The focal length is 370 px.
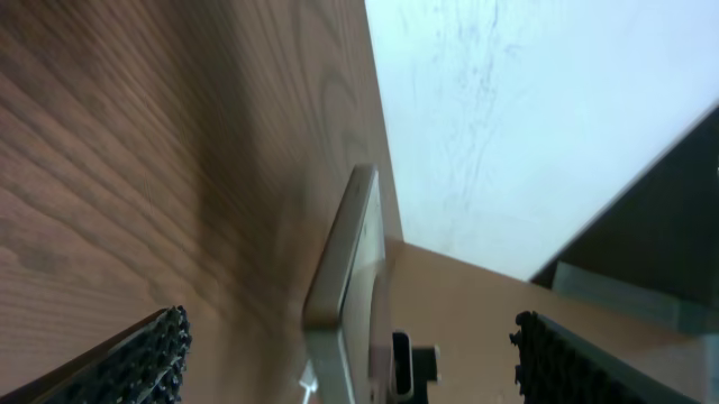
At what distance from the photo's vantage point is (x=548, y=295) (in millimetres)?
964

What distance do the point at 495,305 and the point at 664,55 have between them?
2.537 feet

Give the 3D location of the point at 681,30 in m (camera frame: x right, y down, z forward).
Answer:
(0.266, -0.144, 0.302)

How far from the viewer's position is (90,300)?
7.83 inches

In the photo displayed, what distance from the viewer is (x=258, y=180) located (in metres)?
0.316

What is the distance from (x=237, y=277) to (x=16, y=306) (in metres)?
0.172

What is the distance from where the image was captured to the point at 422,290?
3.380 feet

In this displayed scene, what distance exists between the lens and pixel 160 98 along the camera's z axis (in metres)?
0.202

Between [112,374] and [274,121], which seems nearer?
[112,374]

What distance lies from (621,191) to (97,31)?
61.1cm

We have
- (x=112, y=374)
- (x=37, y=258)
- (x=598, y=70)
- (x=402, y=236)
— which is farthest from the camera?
(x=402, y=236)

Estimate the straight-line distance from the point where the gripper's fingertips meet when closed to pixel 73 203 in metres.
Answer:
0.164

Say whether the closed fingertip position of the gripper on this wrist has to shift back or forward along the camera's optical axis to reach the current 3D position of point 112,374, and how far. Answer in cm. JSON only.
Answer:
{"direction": "back", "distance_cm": 2.8}

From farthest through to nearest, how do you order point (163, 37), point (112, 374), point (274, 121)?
point (274, 121) > point (163, 37) > point (112, 374)

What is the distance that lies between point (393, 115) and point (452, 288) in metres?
0.619

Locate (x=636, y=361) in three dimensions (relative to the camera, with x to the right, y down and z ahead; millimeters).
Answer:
(644, 375, 850)

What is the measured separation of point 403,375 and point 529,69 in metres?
0.341

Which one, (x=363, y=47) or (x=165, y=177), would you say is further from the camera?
(x=363, y=47)

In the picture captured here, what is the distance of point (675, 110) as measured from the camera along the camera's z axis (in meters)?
0.369

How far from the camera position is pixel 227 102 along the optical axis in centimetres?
25.1

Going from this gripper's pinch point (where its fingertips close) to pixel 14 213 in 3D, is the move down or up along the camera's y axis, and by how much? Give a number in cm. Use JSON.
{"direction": "up", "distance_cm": 2.9}

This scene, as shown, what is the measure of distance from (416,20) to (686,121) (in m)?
0.301

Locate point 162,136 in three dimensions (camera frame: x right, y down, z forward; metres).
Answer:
(-0.116, -0.039, 0.211)

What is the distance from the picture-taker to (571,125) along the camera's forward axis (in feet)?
1.449

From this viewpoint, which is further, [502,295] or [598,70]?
[502,295]

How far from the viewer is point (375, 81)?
1.647 ft

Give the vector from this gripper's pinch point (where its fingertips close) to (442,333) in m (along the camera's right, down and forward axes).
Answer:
(0.211, 0.314, 0.869)
